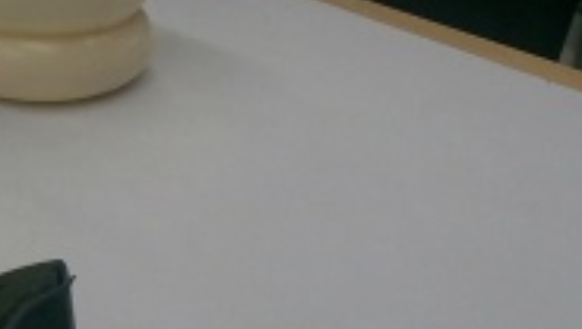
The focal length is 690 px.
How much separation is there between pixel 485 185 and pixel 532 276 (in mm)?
67

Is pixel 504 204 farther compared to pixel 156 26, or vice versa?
pixel 156 26

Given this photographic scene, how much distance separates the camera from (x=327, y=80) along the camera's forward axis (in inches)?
15.44

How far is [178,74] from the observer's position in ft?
1.232

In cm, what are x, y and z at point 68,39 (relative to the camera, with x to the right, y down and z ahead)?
(-9.8, -5.4, 31.5)

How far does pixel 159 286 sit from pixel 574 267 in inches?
6.27

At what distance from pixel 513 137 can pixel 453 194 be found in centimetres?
7.5

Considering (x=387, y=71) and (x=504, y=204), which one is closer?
(x=504, y=204)

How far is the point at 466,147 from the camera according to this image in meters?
0.342

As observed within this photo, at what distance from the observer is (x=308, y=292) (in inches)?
9.21

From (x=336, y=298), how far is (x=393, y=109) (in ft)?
0.531

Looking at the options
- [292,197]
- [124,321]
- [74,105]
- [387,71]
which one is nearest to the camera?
[124,321]

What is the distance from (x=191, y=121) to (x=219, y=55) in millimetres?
83

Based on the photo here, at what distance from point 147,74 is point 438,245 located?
0.185m

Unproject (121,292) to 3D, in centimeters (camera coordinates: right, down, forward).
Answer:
(-5.5, 4.2, 22.4)

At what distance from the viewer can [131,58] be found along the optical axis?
338mm

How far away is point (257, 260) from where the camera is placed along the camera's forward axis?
0.246 m

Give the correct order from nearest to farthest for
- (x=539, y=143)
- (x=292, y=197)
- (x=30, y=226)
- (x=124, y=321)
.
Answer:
(x=124, y=321) < (x=30, y=226) < (x=292, y=197) < (x=539, y=143)

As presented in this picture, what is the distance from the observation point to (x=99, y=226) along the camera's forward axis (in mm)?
252

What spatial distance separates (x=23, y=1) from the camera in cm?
29.9

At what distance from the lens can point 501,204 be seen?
0.984ft

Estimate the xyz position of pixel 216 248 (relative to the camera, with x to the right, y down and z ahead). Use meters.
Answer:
(-0.027, 0.031, 0.249)

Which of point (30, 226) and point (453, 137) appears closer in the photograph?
point (30, 226)
